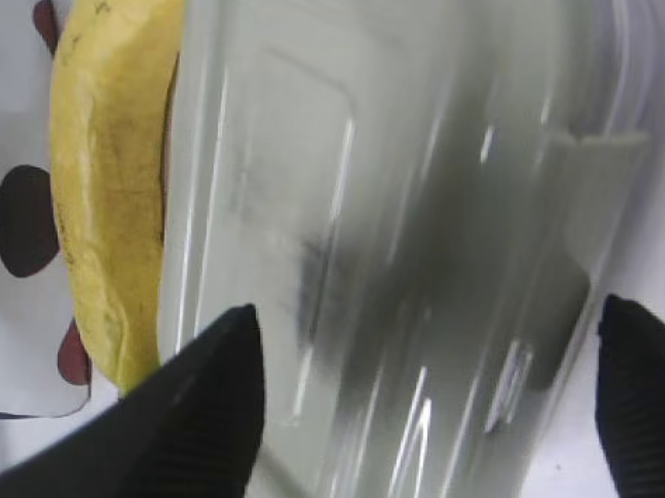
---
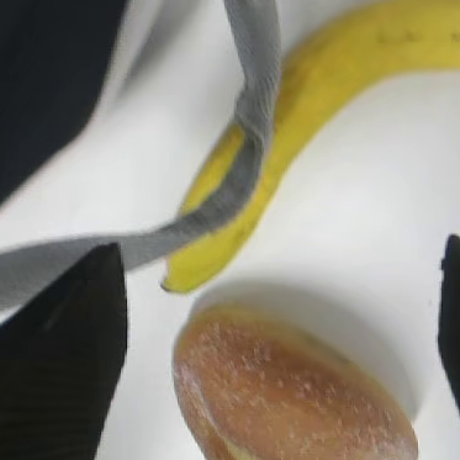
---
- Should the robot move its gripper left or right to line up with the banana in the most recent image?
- Right
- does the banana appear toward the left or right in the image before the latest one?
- Left
